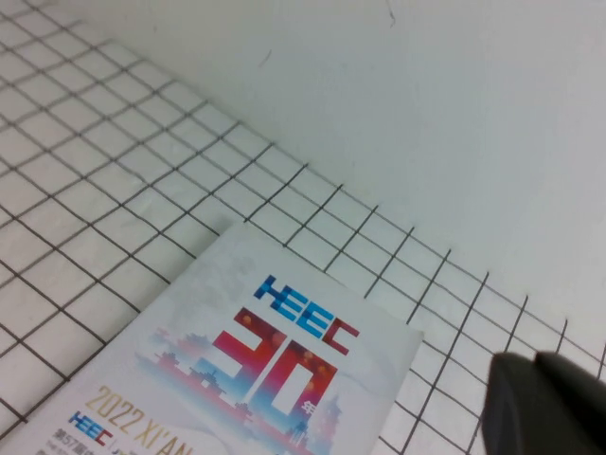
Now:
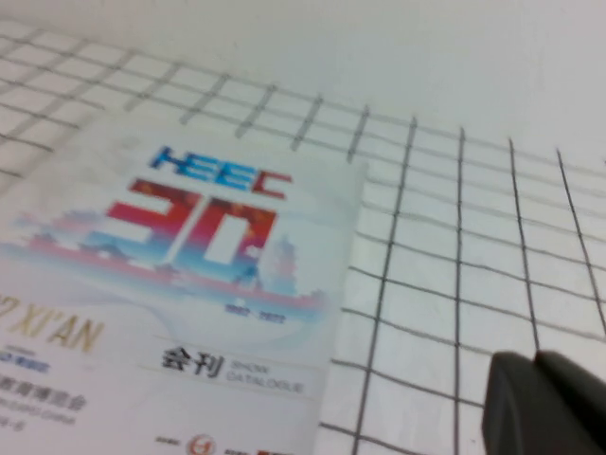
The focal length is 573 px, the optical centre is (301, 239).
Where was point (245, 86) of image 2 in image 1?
[353, 210]
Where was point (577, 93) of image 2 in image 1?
out of view
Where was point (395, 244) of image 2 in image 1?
[421, 420]
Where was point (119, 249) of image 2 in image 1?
[216, 381]
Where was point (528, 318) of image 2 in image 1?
out of view
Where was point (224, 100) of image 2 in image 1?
[332, 224]
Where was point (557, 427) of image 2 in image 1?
on the gripper
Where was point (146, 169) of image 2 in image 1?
[252, 298]
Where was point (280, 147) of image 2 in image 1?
[361, 290]
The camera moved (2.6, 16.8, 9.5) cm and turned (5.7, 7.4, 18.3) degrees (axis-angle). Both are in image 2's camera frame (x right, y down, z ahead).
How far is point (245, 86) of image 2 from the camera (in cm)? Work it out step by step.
Same point in image 1: (353, 210)
Lens distortion: small
Without the rotation = (353, 210) rotated by (-5.7, -7.4, -18.3) degrees = (277, 263)
Disparity in y = 263 - 86 = 177 px
Pixels from centre = 263 - 239 = 24 px
Depth = (focal length * move down - pixels from centre * move ahead) / disparity = (573 * 16.8 - 24 * 9.5) / 177 = (9626.4 - 228) / 177 = 9398.4 / 177 = 53.1 cm
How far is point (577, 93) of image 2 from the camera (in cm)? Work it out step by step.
Same point in image 1: out of view, so can't triangulate
Depth ≈ 51.3 cm
